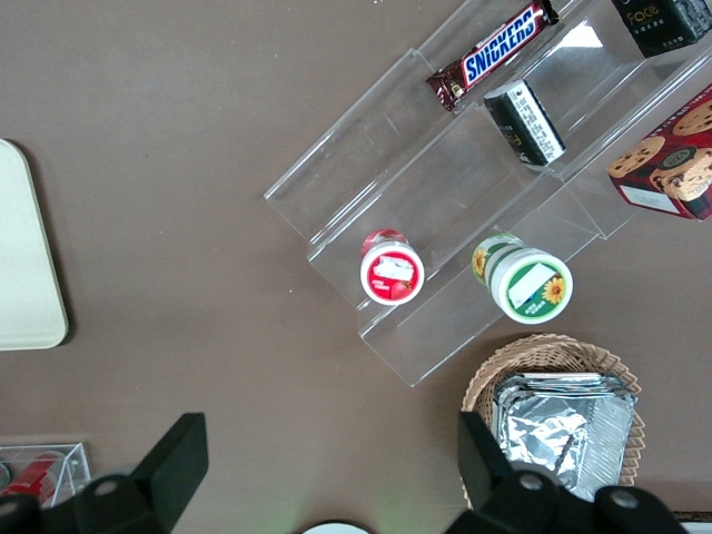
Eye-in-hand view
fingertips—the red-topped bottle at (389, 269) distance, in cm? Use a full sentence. The red-topped bottle at (389, 269) lies roughly 22.3 cm from the fingertips.
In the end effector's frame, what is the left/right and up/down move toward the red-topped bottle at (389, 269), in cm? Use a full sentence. Aligning the claw with the red-topped bottle at (389, 269) in the end effector's frame takes 3.3 cm to the right and 2.4 cm up.
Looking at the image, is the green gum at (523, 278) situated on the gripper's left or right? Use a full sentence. To line up with the green gum at (523, 278), the gripper must shift right.
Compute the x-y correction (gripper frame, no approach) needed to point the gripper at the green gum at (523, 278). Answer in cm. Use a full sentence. To line the gripper up with the green gum at (523, 278) in its own frame, it should move 12.6 cm to the right and 2.5 cm up.
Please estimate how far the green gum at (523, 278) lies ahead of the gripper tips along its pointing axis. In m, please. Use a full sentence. The fingertips would draw even with the green gum at (523, 278) after a forward move of 0.159 m.
